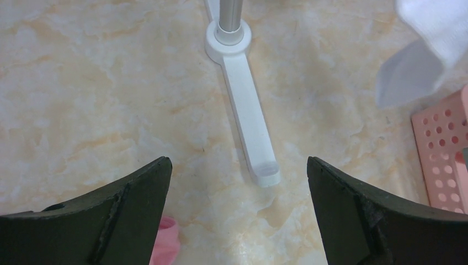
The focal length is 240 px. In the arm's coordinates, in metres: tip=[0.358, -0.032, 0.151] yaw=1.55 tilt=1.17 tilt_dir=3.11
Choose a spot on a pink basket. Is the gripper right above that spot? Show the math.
Pink basket: pixel (439, 122)
Going straight down, the gripper lands at: (232, 183)
Offset right in the picture ≈ 0.228 m
Offset up in the picture ≈ 0.063 m
Picture right, in the arm's axes = (cos(yaw), sin(yaw)) = (cos(1.55), sin(1.55)) = (0.021, 1.000)
Picture up, in the arm's axes = (-sin(yaw), cos(yaw)) = (-1.000, 0.021)
Move = offset right * picture right + offset up * picture up = 0.228 * (0.021, 1.000) + 0.063 * (-1.000, 0.021) = (-0.058, 0.229) m
New position = tip + move = (0.358, -0.032) + (-0.058, 0.229) = (0.300, 0.197) m
Length of the move = sqrt((-0.058)^2 + 0.229^2) = 0.236 m
Lined up (within 0.02 m)? 0.236 >= 0.02, so no
